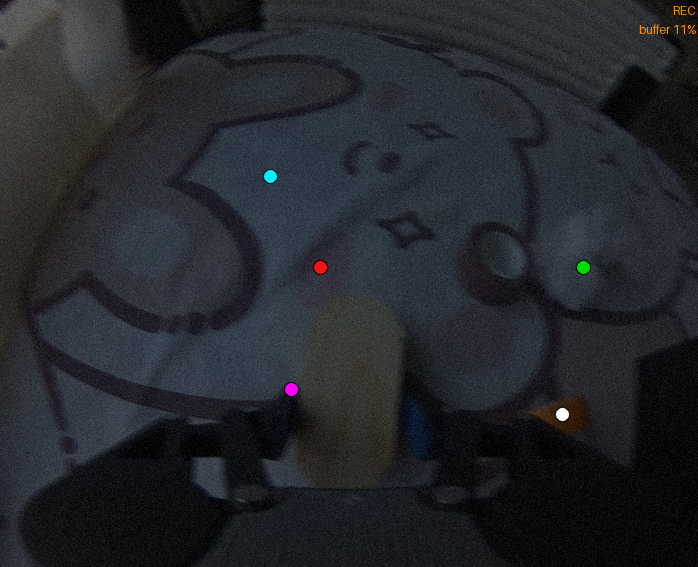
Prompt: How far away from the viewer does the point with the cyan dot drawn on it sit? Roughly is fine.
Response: About 22 centimetres.

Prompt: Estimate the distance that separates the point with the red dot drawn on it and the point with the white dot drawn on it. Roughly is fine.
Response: About 15 centimetres.

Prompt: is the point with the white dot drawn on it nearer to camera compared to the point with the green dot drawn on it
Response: Yes.

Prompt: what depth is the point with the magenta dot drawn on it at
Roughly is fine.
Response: About 14 centimetres.

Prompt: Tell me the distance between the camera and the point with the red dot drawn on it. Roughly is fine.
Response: About 19 centimetres.

